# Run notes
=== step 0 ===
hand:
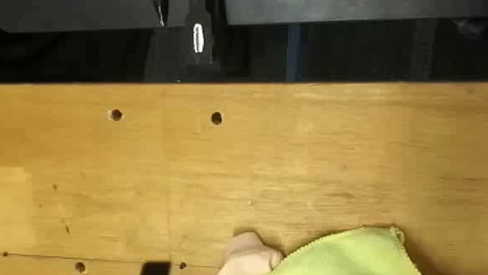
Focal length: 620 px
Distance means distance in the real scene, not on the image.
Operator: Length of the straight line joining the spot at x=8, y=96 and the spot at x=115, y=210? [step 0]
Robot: 12.6 centimetres
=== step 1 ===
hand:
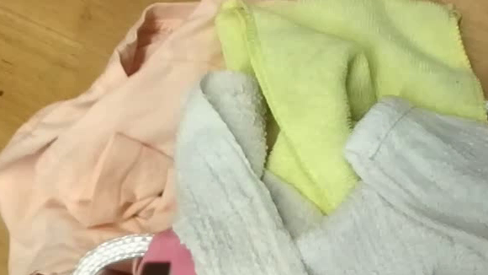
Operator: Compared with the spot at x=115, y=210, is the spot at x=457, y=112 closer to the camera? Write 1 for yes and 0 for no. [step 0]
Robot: 1
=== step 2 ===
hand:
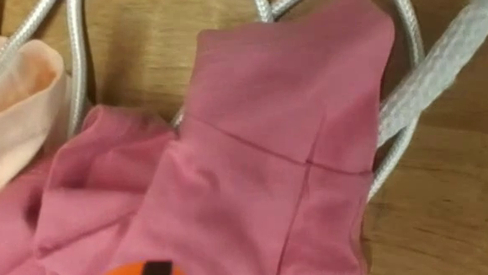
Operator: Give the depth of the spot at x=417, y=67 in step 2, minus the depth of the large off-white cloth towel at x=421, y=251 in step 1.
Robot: -5.0 centimetres
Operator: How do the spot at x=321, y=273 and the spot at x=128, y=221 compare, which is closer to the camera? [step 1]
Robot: The spot at x=321, y=273
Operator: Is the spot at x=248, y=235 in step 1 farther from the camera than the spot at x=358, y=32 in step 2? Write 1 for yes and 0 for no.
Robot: 1
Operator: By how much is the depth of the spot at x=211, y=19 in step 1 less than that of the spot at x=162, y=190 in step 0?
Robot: 9.4 centimetres
